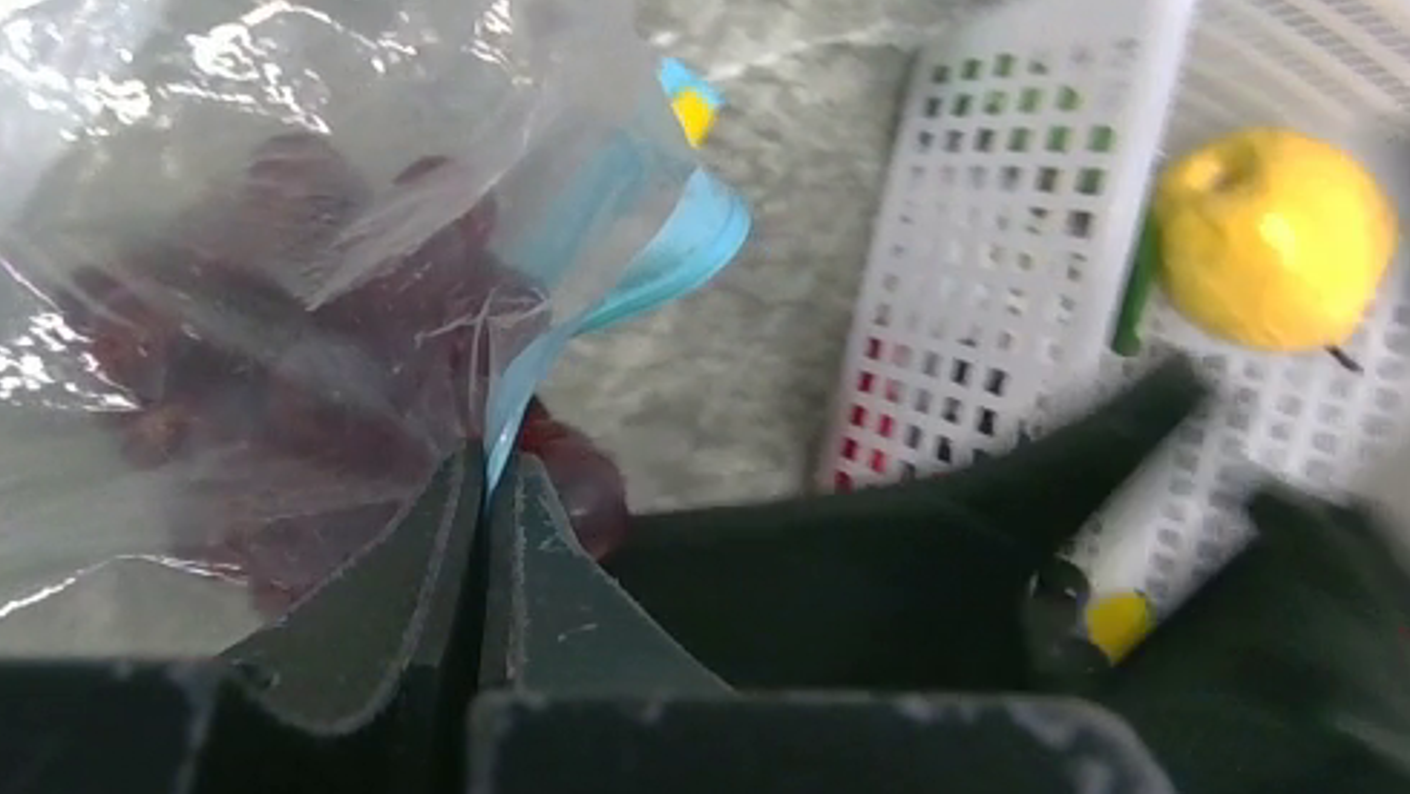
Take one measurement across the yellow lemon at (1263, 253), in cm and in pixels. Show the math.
Actual span ≈ 7.3 cm
Edges: (1234, 342), (1302, 137)
Span in pixels = √((1302 − 1234)² + (342 − 137)²) = 216 px
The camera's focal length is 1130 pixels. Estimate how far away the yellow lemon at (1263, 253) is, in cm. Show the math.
Depth = focal length × actual span ÷ span in pixels = 1130 × 7.3 ÷ 216 = 38.2 cm
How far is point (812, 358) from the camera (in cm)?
35.7
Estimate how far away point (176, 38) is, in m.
0.239
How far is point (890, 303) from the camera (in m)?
0.340
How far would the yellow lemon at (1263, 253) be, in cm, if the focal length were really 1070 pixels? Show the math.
Depth = focal length × actual span ÷ span in pixels = 1070 × 7.3 ÷ 216 = 36.2 cm
